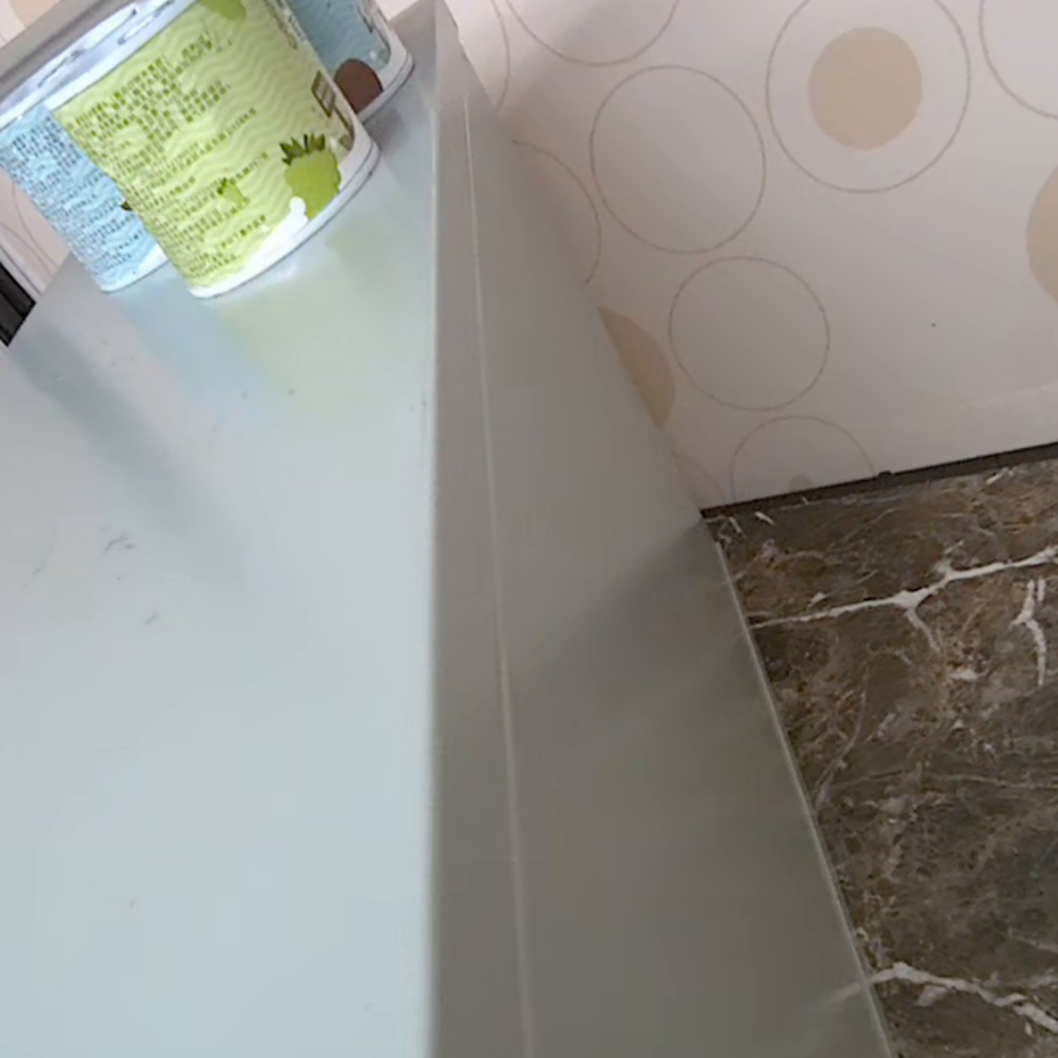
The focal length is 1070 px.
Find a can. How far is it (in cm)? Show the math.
Position in the image: (204, 107)
Edges: (127, 197), (312, 52)
Span in pixels = sqrt((312 - 127)**2 + (197 - 52)**2) = 235 px
Real span ~ 6.7 cm
Depth = focal length * real span / span in pixels = 1070 * 6.7 / 235 = 30.5 cm
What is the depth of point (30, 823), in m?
0.163
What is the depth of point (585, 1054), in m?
0.136
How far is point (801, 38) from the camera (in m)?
0.548
